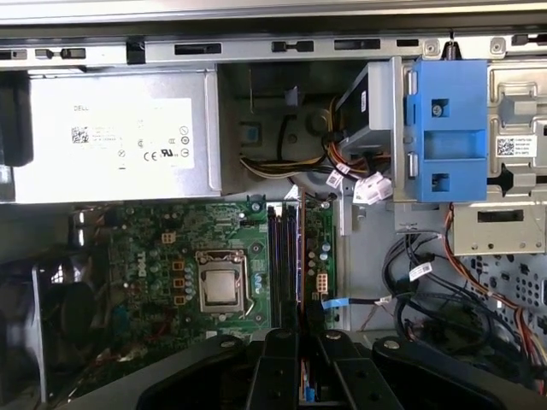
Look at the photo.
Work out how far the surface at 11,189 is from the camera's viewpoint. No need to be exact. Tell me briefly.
The range from the camera to the surface at 11,189 is 21 cm.
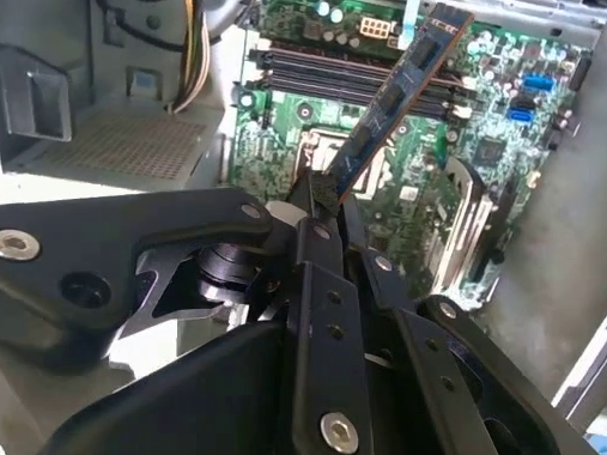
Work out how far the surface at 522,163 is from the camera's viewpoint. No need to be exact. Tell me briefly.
The range from the camera to the surface at 522,163 is 37 cm.
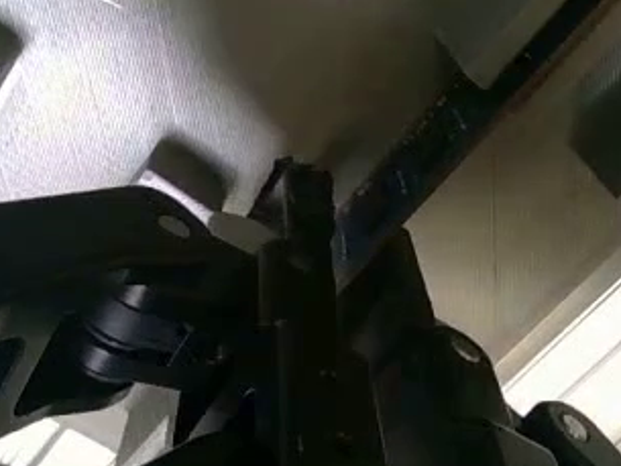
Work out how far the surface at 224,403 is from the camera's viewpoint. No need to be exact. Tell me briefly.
The range from the camera to the surface at 224,403 is 10 cm.
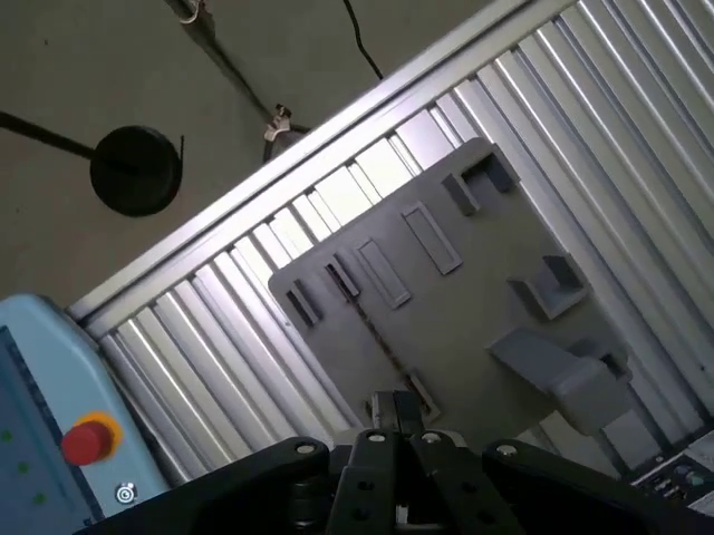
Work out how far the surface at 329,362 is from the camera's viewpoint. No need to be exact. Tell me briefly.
The range from the camera to the surface at 329,362 is 35 cm.
